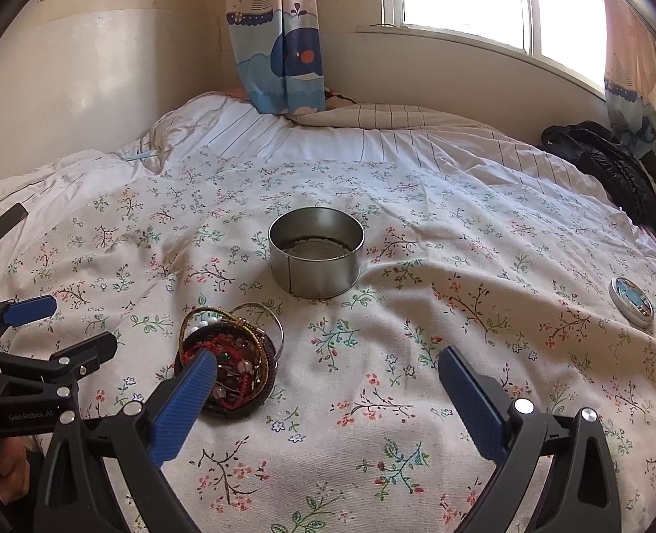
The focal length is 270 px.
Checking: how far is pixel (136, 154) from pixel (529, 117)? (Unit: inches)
57.7 in
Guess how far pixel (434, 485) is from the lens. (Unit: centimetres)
10.8 cm
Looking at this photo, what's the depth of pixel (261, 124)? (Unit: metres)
0.785 m
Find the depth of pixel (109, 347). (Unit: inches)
4.8 in
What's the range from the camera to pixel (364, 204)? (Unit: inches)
14.8 in
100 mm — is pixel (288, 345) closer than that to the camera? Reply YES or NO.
NO
